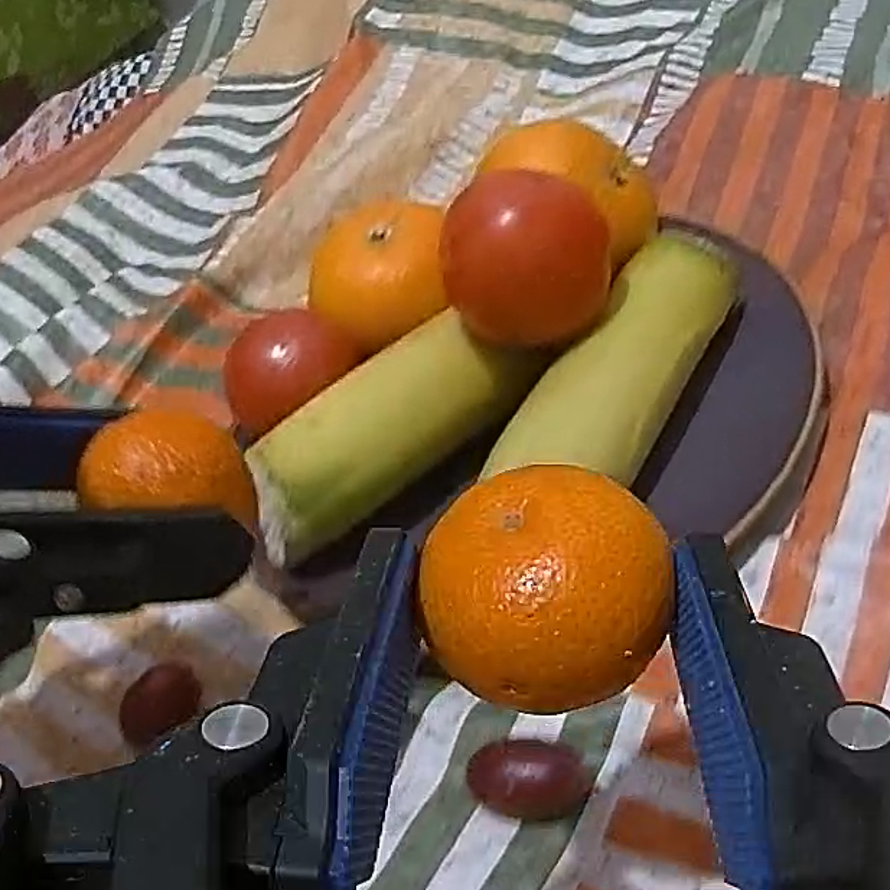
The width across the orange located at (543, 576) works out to 3.2 cm.
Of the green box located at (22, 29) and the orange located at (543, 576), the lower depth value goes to the orange.
